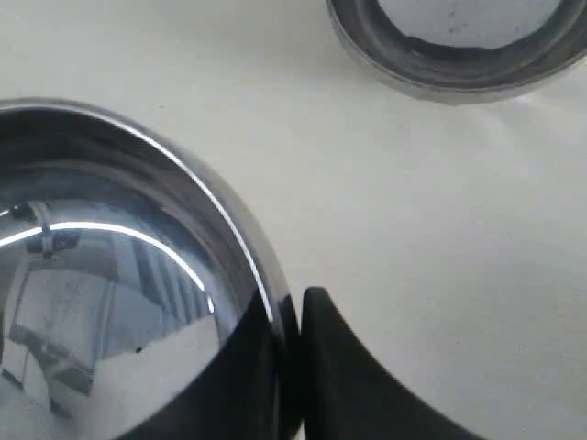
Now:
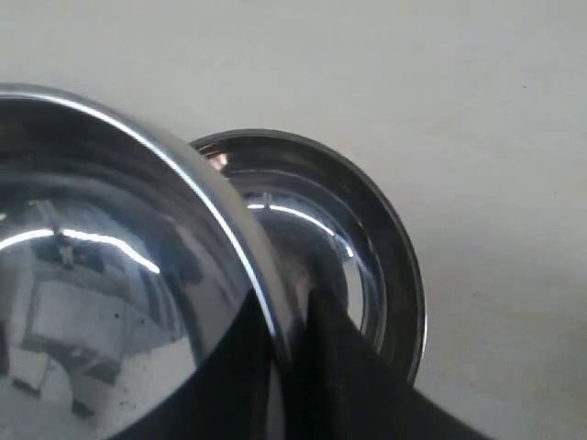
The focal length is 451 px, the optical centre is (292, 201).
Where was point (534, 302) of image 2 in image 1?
out of view
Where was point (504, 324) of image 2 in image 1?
out of view
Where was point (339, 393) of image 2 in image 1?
on the gripper
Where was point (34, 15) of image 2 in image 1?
[112, 20]
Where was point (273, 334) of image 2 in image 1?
on the gripper
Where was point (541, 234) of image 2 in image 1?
out of view
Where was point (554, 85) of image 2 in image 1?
out of view
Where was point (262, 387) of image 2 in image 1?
on the gripper
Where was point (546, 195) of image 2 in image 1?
out of view
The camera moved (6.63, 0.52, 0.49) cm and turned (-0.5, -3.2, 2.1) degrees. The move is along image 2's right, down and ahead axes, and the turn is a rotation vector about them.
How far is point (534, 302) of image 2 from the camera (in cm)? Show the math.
Match in image 1: out of view, so can't triangulate
Estimated depth ≈ 20.4 cm
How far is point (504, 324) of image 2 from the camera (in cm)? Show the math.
Match in image 1: out of view, so can't triangulate
Estimated depth ≈ 20.6 cm
